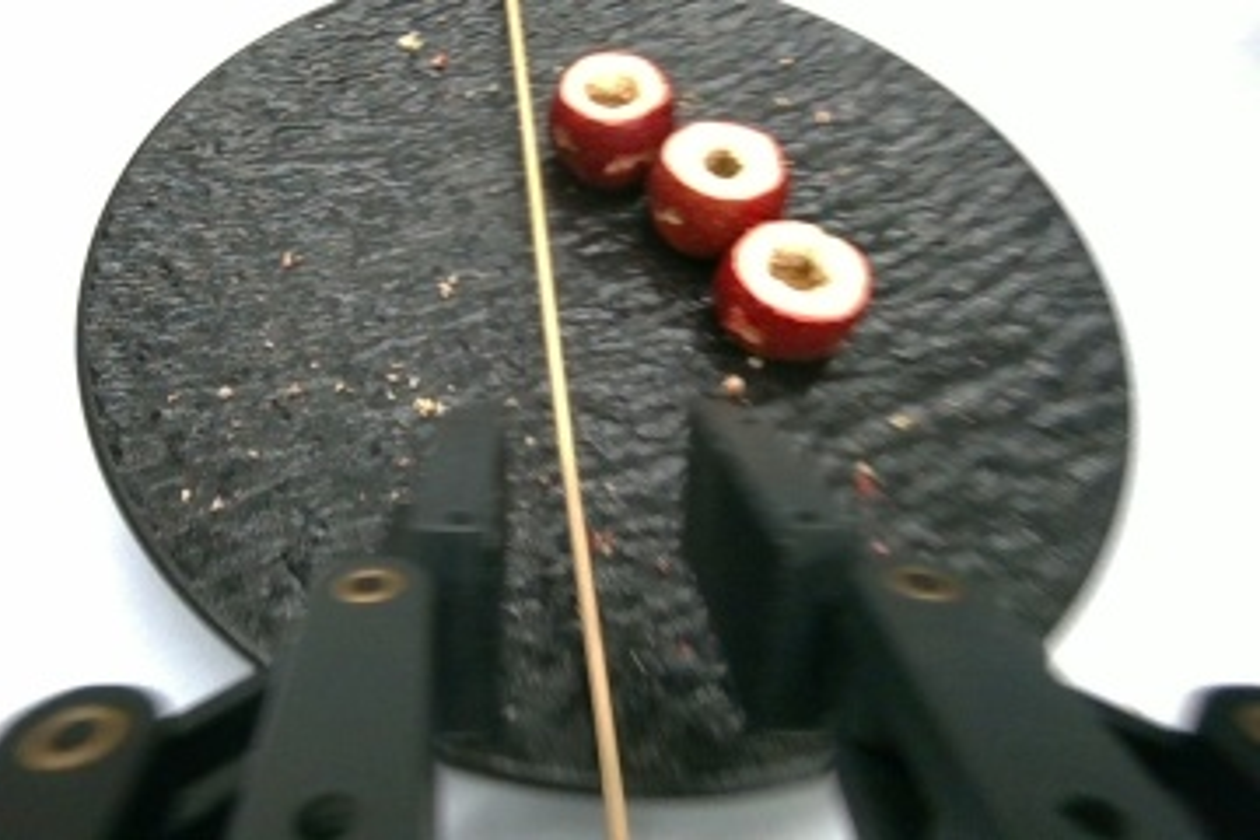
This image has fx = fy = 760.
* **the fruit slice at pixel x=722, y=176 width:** 1.1 inches
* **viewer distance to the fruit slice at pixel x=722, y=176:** 6.6 inches
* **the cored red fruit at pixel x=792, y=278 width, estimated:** 1.2 inches
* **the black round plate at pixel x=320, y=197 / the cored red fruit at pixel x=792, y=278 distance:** 4.1 inches
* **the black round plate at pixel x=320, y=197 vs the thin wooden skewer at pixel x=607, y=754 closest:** the thin wooden skewer
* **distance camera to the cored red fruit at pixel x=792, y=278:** 6.2 inches
